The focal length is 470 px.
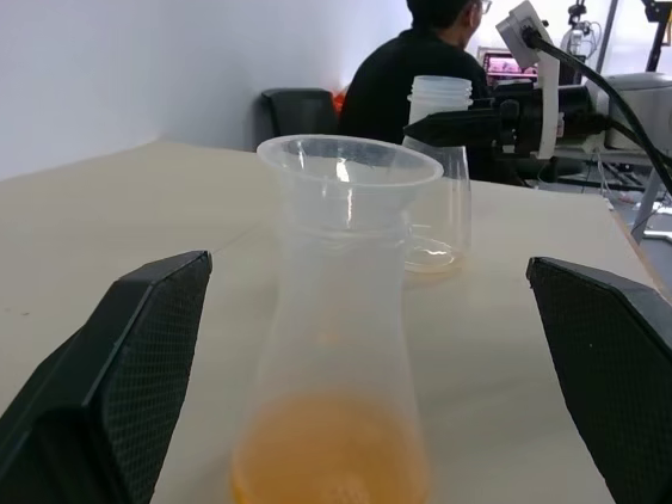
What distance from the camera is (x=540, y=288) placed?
0.322 feet

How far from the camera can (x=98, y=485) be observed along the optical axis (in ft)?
0.20

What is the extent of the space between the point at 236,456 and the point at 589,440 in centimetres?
16.3

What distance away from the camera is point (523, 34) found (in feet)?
0.97

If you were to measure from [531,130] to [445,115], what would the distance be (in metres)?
0.06

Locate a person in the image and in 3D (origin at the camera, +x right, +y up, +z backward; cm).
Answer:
[435,36], at (21.4, 46.6, -99.9)

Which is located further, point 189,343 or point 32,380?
point 189,343

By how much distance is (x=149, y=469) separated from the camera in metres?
0.07

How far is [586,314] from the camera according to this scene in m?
0.08

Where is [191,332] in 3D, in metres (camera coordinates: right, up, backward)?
(-0.027, -0.015, -0.089)

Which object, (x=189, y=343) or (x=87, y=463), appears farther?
(x=189, y=343)

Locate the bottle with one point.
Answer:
(332, 346)

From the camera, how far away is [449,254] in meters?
0.40

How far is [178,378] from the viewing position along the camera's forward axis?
0.266 feet

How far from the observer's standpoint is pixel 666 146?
1.003ft

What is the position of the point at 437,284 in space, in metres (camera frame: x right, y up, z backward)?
(0.082, -0.027, -0.382)

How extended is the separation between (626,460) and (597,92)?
317mm
